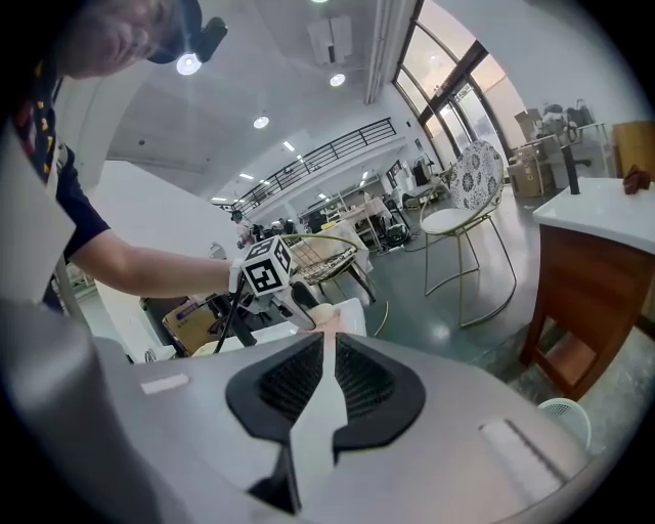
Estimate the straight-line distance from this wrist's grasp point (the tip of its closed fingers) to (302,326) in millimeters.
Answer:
214

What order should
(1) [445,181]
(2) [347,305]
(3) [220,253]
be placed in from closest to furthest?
(2) [347,305] < (3) [220,253] < (1) [445,181]

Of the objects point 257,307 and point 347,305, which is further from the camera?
point 347,305

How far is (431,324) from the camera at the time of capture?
0.688 metres

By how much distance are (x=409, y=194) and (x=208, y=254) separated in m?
5.437

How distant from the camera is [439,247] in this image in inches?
56.06

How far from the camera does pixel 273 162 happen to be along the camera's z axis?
210.36 inches

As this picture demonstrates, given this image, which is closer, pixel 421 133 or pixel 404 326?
pixel 404 326

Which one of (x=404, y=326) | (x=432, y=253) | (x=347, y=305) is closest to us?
(x=347, y=305)

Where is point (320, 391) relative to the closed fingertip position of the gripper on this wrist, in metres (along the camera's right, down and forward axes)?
(-0.011, 0.149, 0.078)

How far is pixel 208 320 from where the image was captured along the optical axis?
146.6cm

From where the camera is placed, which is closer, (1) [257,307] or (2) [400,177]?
(1) [257,307]

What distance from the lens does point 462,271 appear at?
55.0 centimetres

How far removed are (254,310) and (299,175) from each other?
247.19 inches

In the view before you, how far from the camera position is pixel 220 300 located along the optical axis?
0.368m

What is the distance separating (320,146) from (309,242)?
5.973 meters

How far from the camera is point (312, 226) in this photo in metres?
3.732

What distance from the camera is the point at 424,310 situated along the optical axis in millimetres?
809

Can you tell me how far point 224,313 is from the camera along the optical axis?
36.8 centimetres

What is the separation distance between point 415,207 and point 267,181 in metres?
5.615

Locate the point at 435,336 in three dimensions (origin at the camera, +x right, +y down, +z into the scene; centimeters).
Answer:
(50.0, 39.1, 61.6)

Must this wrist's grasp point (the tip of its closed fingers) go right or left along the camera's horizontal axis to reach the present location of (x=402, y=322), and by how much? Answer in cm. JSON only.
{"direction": "right", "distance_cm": 41.7}

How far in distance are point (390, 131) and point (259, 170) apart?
5.271 metres

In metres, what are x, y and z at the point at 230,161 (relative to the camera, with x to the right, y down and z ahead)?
(-3.680, -3.423, 4.429)

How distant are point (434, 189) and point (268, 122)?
18.359ft

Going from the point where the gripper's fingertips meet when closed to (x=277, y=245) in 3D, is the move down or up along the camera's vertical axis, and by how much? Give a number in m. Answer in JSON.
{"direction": "up", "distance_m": 0.072}

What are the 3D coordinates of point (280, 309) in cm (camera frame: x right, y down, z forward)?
(-9.7, 10.1, 27.0)
